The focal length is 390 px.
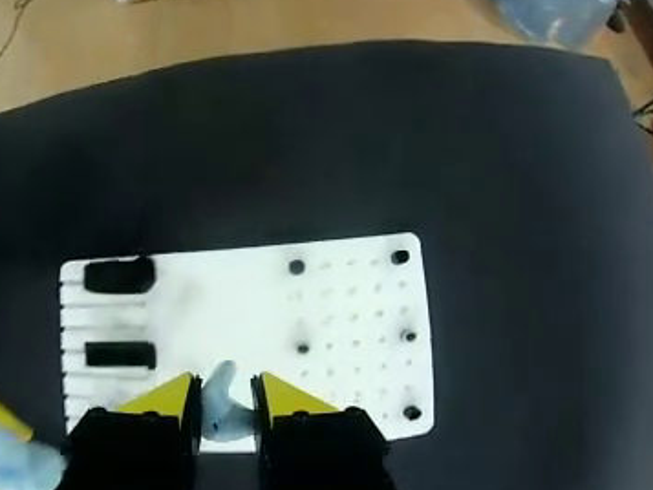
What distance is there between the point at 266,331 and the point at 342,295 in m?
0.063

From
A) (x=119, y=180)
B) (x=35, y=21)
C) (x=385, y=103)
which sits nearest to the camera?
(x=119, y=180)

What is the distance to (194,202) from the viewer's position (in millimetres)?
302

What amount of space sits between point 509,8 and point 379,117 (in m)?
1.490

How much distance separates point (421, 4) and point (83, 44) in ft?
4.544

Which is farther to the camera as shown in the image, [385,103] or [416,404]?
[385,103]

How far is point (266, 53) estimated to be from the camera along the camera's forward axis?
0.339 m

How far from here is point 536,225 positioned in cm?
32.4

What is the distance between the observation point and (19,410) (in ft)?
0.806

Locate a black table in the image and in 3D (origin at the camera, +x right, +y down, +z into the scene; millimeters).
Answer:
(503, 178), at (168, -59, 331)

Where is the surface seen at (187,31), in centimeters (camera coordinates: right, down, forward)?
(-48.1, -80.1, 121.7)

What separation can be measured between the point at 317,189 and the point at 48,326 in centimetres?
26.2

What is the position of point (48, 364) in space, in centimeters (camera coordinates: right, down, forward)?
(-23.4, 10.8, 26.0)

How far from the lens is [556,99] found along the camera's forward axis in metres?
0.360

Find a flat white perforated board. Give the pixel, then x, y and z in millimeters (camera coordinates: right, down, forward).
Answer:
(357, 308), at (24, 47, 288)

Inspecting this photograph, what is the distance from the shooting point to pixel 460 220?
1.043 ft

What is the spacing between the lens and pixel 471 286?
0.307 m

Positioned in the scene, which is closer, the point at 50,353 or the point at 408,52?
the point at 50,353

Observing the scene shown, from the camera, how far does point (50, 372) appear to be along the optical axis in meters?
0.259
